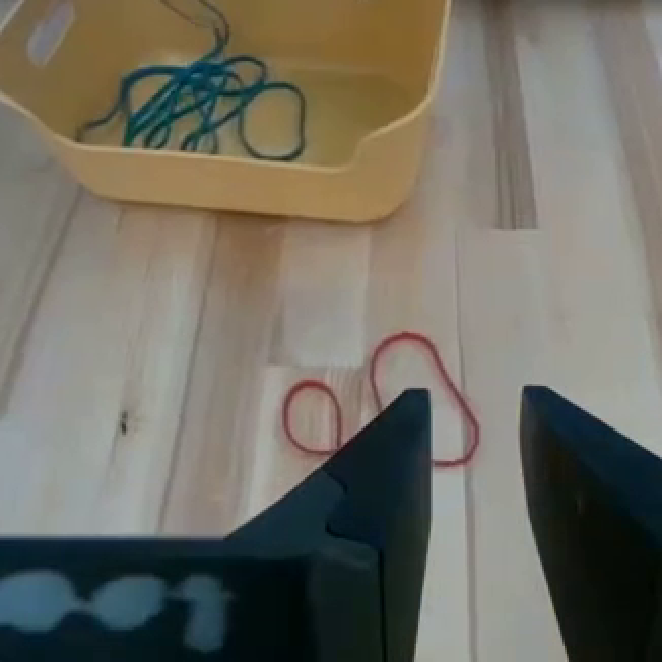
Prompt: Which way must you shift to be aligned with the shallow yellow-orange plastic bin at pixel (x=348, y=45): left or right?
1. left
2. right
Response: 1.

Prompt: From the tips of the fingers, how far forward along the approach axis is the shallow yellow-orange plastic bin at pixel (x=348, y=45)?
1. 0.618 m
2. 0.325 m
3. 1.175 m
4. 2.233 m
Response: 2.

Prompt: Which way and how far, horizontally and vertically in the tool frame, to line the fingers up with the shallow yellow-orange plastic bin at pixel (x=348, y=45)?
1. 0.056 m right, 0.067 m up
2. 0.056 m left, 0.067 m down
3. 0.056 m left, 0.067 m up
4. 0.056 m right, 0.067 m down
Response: 3.

